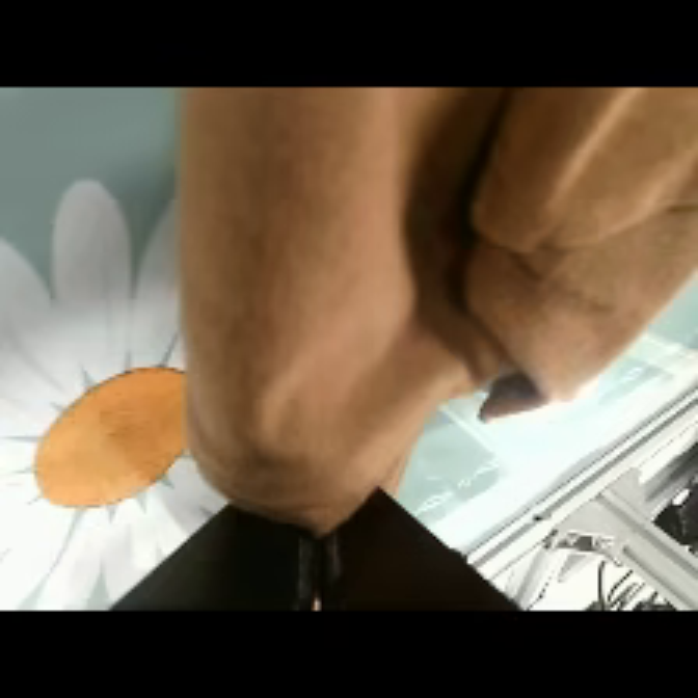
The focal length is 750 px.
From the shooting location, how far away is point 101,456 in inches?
6.27

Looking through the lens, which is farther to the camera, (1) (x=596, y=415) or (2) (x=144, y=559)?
(1) (x=596, y=415)

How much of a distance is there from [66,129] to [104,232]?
20 millimetres

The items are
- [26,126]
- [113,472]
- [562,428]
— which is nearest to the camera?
[26,126]

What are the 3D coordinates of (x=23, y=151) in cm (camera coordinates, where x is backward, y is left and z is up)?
(-11.1, 4.5, 3.1)

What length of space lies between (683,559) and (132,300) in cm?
34.0

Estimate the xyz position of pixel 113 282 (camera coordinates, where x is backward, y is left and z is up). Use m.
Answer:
(-0.135, 0.038, 0.014)

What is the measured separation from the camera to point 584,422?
368 millimetres

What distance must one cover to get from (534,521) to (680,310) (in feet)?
0.43

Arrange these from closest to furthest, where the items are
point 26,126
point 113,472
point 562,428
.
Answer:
point 26,126 < point 113,472 < point 562,428

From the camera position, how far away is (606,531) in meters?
0.39

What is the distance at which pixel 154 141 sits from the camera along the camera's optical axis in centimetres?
12.4

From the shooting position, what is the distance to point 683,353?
1.350 feet

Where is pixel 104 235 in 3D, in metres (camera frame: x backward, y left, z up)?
(-0.128, 0.038, 0.022)

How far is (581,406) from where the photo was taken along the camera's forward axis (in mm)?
350

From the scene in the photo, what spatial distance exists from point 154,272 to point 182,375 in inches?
1.15

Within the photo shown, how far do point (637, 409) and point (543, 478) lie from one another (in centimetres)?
8.1

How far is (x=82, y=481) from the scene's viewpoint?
160 millimetres

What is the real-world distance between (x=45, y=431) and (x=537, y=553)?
35.2cm

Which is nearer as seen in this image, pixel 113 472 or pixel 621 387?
pixel 113 472

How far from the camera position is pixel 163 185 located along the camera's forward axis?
5.13 inches

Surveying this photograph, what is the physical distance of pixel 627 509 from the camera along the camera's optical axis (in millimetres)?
400
